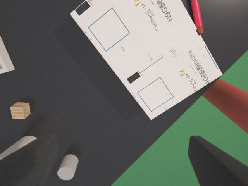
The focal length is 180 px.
(1) Going 40 centimetres along the direction the fingers point: short of the block near x=20, y=110 still?
Solution: no
(2) Going 11 centimetres along the direction the fingers point: short of the cylinder near x=67, y=167 still?
Solution: yes
(3) Should the hand be moved left or right to match up with the block near x=20, y=110?
Solution: left
